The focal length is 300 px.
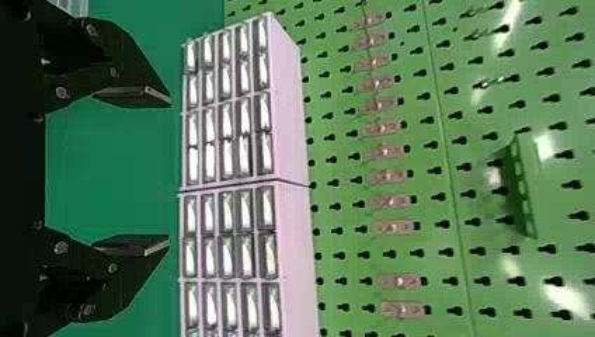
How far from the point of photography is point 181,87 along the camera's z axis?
0.651 metres

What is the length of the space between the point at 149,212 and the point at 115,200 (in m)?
0.068

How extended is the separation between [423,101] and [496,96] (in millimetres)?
124

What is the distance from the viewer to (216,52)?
62.2 centimetres

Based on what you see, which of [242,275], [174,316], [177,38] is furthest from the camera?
[177,38]

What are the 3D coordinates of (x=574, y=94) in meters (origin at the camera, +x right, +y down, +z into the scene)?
(0.461, -0.128, 0.501)

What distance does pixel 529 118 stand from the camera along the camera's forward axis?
522mm

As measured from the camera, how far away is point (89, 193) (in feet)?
1.460

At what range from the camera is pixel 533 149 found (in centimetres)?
44.7

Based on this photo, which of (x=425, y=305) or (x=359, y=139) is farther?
(x=359, y=139)

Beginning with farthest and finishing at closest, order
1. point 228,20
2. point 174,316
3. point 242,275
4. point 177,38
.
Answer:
point 228,20
point 177,38
point 174,316
point 242,275

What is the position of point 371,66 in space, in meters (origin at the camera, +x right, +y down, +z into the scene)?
(0.155, -0.225, 0.649)

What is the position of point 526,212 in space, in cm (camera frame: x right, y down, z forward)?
(35.5, 6.5, 46.7)

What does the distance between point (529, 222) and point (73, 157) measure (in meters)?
0.699

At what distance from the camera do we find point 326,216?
2.102 feet

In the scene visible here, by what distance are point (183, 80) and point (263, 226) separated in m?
0.372

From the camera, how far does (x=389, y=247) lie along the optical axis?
581mm

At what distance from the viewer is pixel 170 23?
0.647 meters

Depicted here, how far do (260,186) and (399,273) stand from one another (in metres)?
0.308

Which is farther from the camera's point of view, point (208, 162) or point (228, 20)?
point (228, 20)

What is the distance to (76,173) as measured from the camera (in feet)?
1.418

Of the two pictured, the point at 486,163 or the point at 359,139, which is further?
the point at 359,139

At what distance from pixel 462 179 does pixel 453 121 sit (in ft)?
0.361
